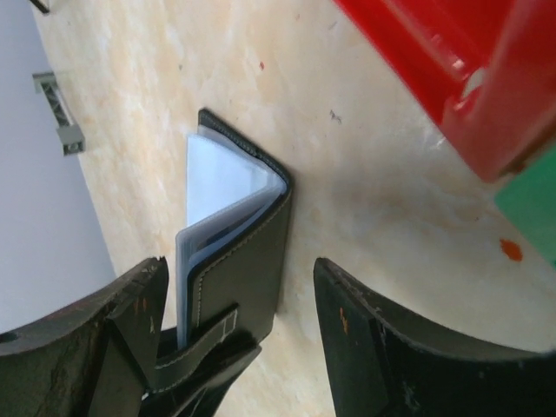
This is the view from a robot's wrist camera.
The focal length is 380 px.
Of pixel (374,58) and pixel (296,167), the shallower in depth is pixel (374,58).
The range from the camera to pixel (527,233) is 0.071 m.
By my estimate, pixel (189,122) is 0.245 m from the camera.
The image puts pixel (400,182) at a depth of 0.135 m.
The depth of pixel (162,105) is 0.270 m.
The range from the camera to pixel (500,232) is 0.114 m.
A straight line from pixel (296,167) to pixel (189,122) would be 0.104 m long.
